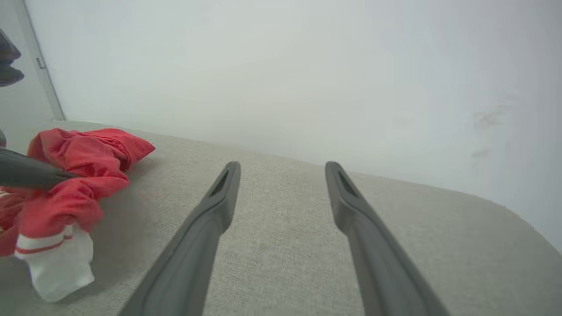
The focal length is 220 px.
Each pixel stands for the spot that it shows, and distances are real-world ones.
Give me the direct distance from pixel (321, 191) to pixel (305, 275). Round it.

15 cm.

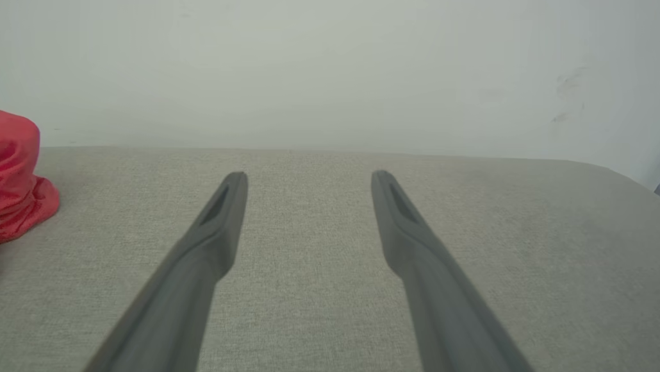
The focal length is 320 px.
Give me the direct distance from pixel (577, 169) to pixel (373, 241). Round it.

48 cm.

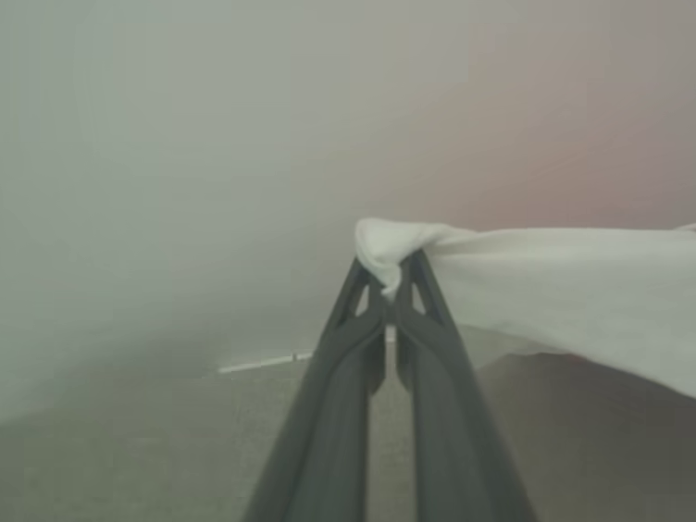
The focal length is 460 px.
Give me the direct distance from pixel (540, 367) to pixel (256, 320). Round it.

31 cm.

